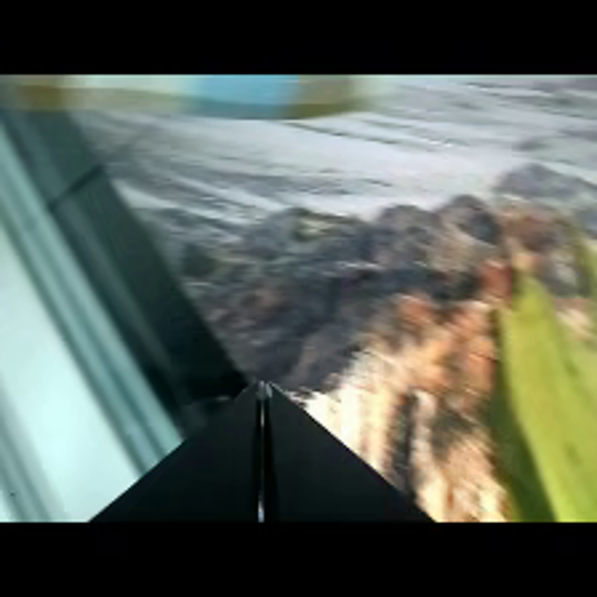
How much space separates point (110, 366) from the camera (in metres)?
0.53

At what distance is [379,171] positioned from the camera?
50.6 centimetres

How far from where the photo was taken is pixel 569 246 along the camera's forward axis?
442 mm

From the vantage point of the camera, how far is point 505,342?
0.43 metres

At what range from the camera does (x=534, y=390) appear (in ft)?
1.37

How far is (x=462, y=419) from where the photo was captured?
424 millimetres

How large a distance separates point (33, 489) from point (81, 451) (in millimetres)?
51

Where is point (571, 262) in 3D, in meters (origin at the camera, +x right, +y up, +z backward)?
(0.224, 0.049, -0.438)

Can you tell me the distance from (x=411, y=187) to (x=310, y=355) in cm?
16.0

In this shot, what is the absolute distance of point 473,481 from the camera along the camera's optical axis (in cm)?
41.0

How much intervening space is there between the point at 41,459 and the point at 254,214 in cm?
27.8

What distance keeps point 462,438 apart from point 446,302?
0.331 ft

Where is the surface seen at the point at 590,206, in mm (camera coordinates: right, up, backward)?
(241, 91, -447)

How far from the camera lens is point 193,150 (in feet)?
1.87

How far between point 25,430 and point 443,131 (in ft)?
1.43

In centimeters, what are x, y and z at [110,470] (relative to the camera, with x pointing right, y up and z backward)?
(-12.1, -11.4, -50.0)

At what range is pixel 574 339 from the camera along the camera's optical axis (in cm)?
42.2

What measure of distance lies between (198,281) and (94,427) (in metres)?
0.15
